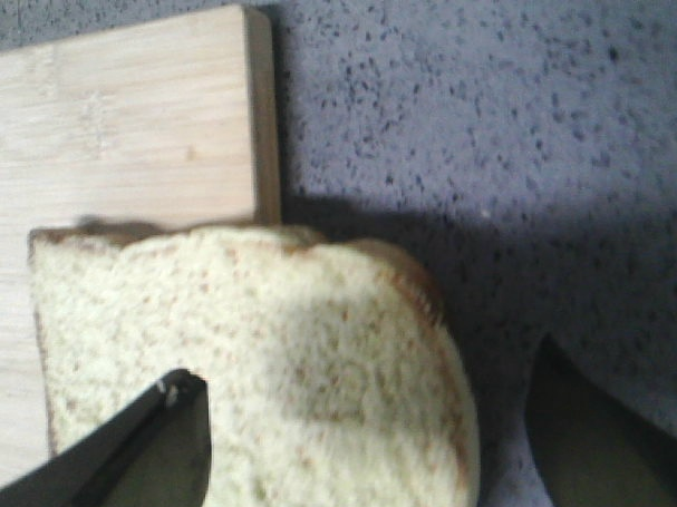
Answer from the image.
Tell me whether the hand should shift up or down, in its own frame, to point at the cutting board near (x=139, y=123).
Move up.

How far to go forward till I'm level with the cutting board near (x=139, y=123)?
Around 3.5in forward.

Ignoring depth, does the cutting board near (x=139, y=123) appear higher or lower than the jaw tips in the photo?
In the photo, the cutting board near (x=139, y=123) appears higher than the jaw tips.

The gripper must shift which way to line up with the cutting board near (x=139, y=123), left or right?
It's left for the cutting board near (x=139, y=123).

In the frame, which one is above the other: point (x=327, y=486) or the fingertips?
The fingertips appear above point (x=327, y=486) in the frame.

